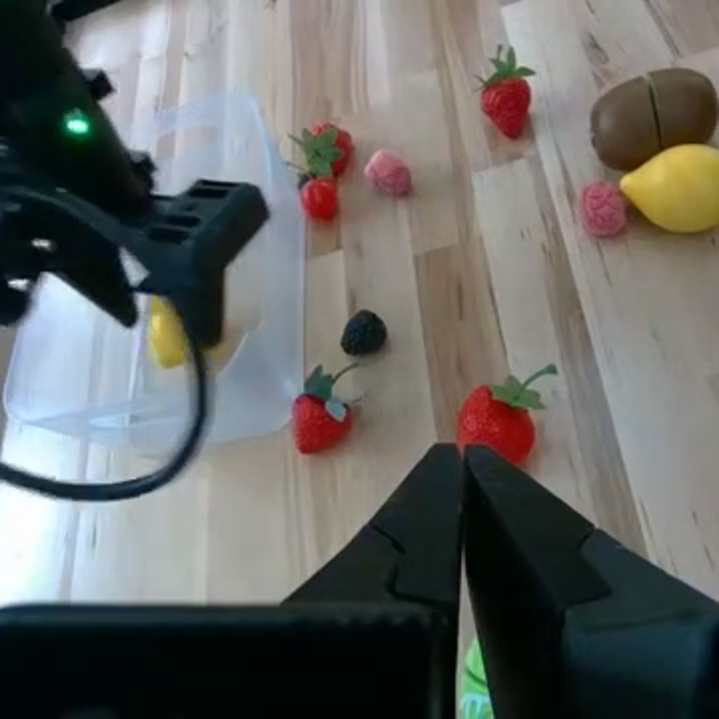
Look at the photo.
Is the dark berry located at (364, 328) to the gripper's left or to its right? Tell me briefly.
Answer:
Left, no doubt.
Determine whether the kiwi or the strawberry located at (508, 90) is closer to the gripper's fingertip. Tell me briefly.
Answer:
The kiwi is the nearer one.
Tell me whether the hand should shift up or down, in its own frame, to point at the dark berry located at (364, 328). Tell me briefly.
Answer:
It's down in the gripper's frame.
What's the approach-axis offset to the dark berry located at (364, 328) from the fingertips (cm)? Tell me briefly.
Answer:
About 23.9cm along the axis.
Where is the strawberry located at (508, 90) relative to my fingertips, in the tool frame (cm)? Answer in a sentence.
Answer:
It's 4.5cm to the right, 7.8cm up and 31.7cm forward in the gripper's frame.
